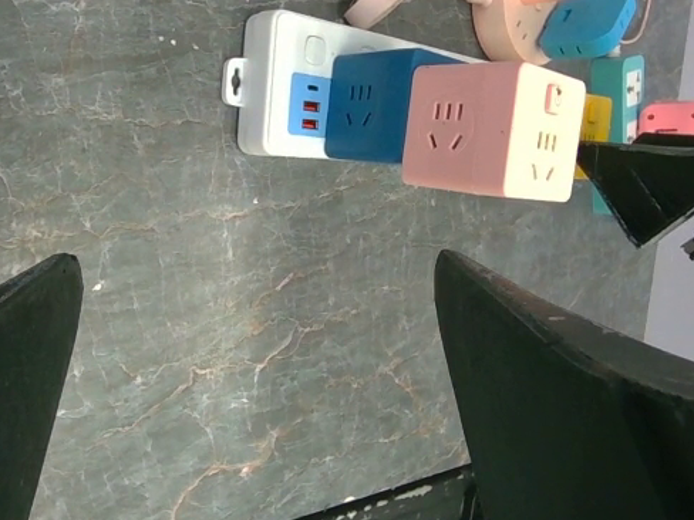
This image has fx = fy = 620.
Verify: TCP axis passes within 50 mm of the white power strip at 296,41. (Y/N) N.
